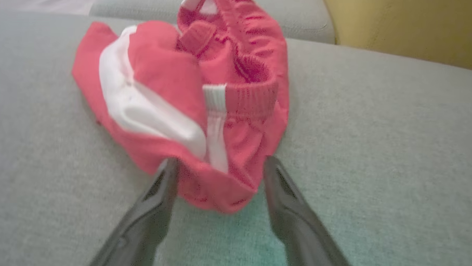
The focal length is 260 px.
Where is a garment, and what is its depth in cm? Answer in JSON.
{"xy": [185, 89], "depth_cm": 13.1}
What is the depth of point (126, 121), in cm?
12.7
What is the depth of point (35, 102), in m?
0.198
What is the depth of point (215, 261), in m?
0.125
